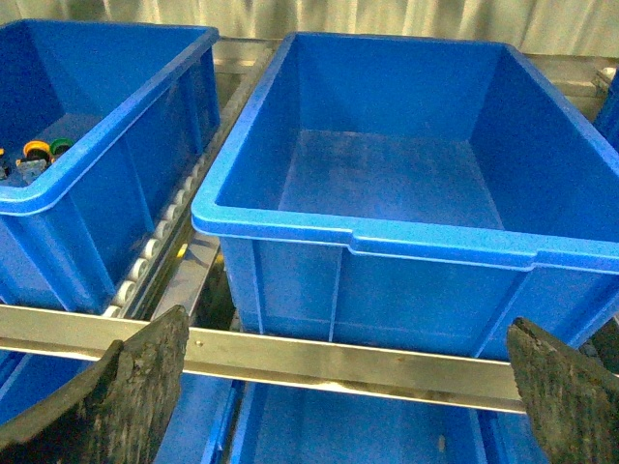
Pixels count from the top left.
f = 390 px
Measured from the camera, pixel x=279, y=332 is 37.6 cm away.
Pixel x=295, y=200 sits 56.6 cm from the camera.
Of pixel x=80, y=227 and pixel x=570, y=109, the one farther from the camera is pixel x=570, y=109.
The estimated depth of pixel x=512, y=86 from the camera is 54.3 cm.
